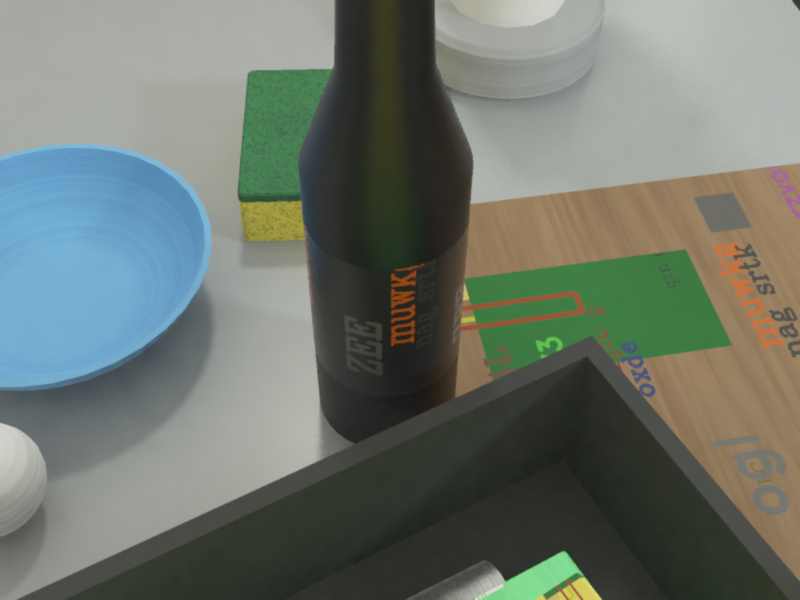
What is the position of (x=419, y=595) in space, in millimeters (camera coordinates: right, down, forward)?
(7, 106, 378)

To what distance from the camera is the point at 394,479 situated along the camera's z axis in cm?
37.7

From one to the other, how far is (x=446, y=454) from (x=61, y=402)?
0.184m

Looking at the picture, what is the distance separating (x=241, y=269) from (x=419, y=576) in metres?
0.183

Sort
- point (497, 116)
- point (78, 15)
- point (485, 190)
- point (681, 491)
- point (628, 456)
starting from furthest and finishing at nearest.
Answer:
point (78, 15), point (497, 116), point (485, 190), point (628, 456), point (681, 491)

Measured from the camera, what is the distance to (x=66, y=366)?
470 millimetres

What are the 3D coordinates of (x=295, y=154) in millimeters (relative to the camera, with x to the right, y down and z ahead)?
(-51, -72, 517)

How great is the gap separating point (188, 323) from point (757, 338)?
26.4 cm

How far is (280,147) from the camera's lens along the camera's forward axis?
52.0 centimetres

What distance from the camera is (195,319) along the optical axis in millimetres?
493

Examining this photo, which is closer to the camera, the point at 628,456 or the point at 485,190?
the point at 628,456

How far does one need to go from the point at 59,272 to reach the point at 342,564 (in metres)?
0.209

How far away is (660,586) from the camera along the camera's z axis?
0.402 metres

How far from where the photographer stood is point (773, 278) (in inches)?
20.07

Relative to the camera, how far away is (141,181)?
51.5cm

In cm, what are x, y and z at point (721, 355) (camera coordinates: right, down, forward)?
(14.7, 2.5, 47.9)

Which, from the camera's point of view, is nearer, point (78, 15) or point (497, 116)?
point (497, 116)

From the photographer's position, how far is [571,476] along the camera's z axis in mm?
435

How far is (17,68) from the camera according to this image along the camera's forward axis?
2.014 ft

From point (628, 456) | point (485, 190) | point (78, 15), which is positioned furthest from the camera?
point (78, 15)

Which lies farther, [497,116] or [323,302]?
[497,116]

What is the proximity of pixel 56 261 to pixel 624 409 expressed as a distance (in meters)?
0.288

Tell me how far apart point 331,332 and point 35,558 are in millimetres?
149
